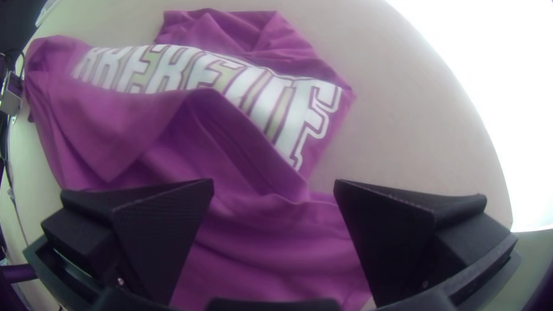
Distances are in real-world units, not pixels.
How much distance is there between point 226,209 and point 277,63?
0.126 meters

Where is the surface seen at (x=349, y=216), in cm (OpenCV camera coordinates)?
(3.5, 3.0, 9.1)

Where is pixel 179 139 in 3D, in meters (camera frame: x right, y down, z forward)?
(-0.061, -0.009, 0.119)

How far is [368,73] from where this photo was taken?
0.629ft

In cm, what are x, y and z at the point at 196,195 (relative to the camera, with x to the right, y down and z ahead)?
(-3.7, 1.9, 8.8)

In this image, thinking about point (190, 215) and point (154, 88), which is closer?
point (190, 215)

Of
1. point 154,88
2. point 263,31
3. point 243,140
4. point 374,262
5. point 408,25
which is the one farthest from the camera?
point 408,25

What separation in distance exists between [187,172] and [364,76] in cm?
19.1

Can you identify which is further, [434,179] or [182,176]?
[434,179]

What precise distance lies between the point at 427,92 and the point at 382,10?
0.142 meters

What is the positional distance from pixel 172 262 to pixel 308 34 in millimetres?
230

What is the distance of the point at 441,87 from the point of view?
0.672 feet

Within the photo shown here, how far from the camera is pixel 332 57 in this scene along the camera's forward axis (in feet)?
0.622

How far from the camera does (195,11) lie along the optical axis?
0.178 metres

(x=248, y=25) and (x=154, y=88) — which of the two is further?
(x=248, y=25)

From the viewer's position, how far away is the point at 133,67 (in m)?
0.139

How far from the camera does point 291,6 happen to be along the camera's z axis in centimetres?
19.6

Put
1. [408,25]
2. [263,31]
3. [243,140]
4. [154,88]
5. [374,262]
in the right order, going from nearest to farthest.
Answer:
[374,262] < [243,140] < [154,88] < [263,31] < [408,25]

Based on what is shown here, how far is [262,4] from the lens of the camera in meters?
0.193

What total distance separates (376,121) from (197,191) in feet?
0.570

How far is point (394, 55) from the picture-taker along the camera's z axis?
0.661ft

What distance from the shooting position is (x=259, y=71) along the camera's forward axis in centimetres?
14.2

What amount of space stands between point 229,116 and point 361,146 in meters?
0.125
